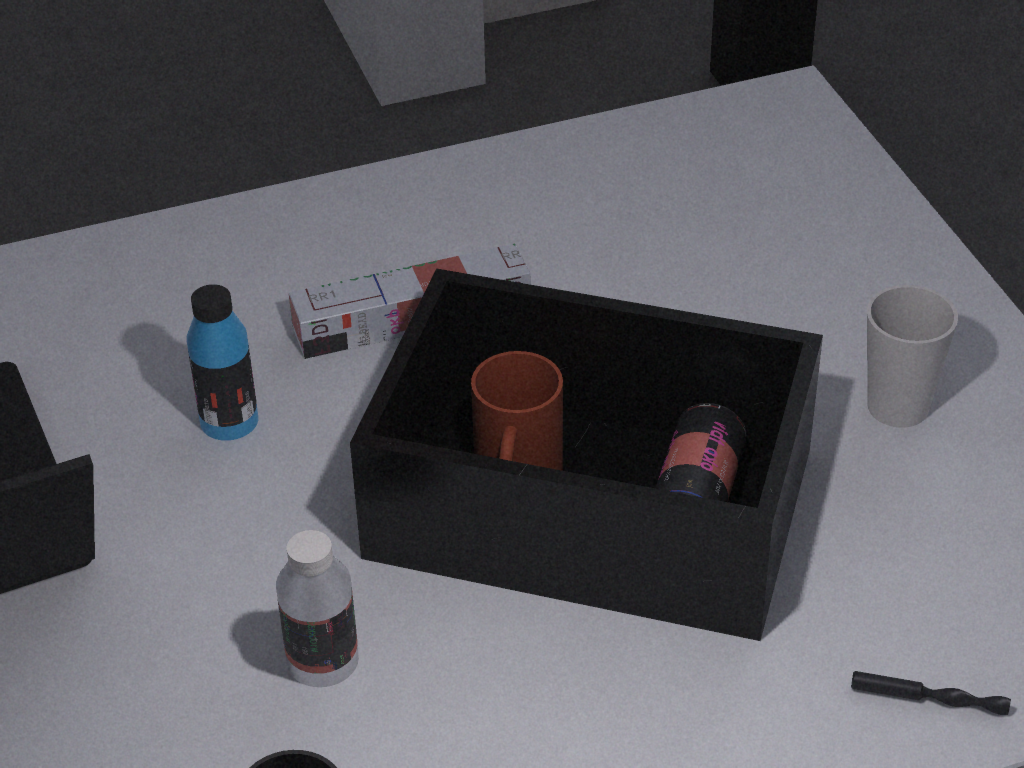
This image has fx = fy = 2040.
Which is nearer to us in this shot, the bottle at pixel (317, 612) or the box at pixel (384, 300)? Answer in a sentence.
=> Measured from the camera, the closer of the bottle at pixel (317, 612) and the box at pixel (384, 300) is the bottle.
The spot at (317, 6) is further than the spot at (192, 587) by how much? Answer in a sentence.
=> Relative to the spot at (192, 587), the spot at (317, 6) is further back by 6.3 ft.
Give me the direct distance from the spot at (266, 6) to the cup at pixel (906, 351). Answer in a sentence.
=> The cup at pixel (906, 351) lies at a distance from the spot at (266, 6) of about 6.9 ft.
